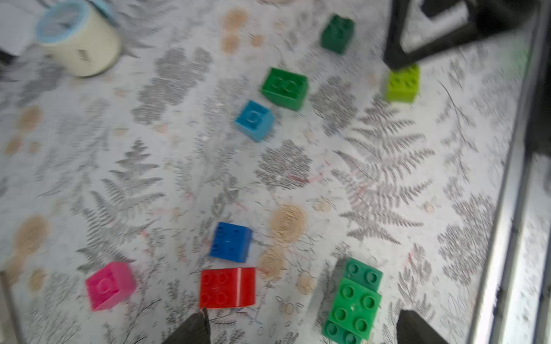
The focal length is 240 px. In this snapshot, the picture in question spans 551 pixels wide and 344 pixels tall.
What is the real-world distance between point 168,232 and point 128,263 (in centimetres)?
5.2

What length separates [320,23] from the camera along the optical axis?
328mm

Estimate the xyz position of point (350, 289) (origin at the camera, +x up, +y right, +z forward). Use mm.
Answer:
(-92, 63, 191)

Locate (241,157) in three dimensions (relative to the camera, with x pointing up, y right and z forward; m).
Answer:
(0.015, -0.038, 0.286)

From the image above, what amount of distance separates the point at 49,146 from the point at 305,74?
0.358 m

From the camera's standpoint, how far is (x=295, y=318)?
0.215 metres

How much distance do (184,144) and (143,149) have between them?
5.5 centimetres

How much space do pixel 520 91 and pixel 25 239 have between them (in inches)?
23.07

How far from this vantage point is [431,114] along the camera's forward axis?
0.817ft

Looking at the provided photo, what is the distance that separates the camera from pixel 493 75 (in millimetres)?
247

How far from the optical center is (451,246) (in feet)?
0.665

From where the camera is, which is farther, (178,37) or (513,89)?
(178,37)

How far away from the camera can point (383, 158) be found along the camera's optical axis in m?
0.245

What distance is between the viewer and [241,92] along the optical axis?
0.318m

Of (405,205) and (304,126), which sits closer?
(405,205)

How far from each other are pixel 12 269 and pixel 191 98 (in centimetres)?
27.8

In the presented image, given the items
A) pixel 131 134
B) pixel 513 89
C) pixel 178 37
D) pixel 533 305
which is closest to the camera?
pixel 533 305

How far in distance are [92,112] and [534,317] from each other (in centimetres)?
53.8

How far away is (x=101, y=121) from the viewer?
357mm

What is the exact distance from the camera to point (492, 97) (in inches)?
9.42

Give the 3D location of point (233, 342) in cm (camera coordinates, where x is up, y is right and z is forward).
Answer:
(-14.9, -3.8, 22.1)

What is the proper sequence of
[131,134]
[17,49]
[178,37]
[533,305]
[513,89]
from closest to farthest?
[533,305], [513,89], [131,134], [178,37], [17,49]
